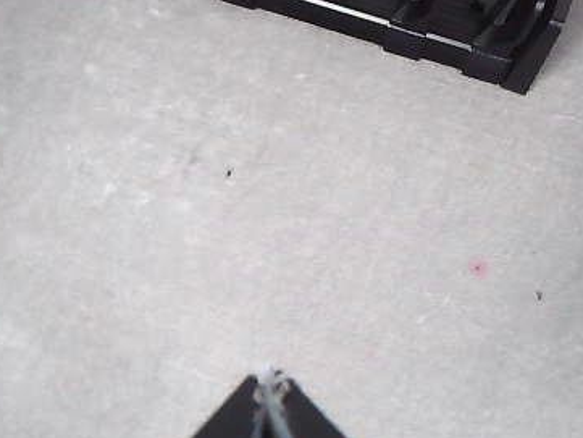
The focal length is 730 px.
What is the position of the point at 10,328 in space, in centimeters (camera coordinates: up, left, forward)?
(-6.6, 16.8, 43.1)

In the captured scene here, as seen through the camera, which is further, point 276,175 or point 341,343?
point 276,175

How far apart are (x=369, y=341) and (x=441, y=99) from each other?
0.157m

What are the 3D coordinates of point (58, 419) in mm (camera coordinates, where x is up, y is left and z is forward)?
(-117, 135, 417)

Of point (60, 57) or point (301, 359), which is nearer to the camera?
point (301, 359)

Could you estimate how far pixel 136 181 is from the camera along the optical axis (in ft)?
1.480

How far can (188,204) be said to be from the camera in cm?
44.6

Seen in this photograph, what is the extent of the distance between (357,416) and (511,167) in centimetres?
17.4

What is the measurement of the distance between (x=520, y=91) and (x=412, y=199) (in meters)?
0.094

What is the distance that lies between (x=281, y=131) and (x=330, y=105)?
34 millimetres

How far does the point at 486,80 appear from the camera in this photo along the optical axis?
0.455m

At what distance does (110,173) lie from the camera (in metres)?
0.453

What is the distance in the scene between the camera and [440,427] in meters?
0.406

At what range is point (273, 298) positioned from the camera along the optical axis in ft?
1.406

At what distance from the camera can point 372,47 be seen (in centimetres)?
46.7

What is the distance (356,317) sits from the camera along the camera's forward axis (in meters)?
0.423

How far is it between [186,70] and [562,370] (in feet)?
0.952

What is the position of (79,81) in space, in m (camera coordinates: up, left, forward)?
(0.088, 0.136, 0.470)

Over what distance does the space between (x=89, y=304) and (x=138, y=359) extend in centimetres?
4.5

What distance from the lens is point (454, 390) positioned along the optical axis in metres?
0.410

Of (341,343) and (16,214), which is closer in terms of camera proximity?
(341,343)
